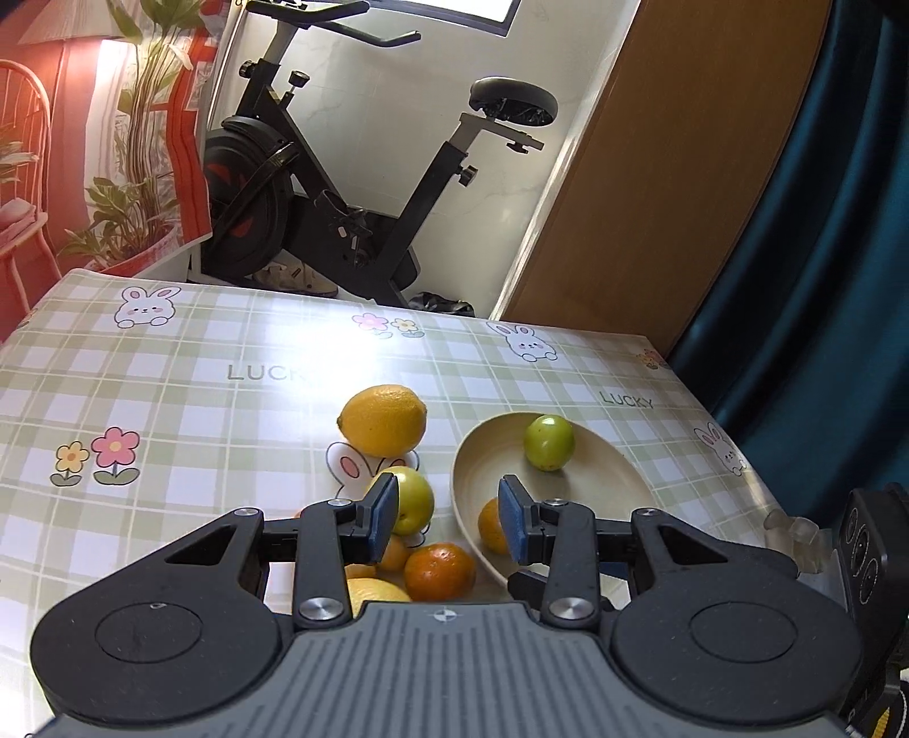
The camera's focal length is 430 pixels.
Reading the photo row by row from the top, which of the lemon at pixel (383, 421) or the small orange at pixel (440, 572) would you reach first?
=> The lemon
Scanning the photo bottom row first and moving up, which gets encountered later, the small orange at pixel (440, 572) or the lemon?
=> The lemon
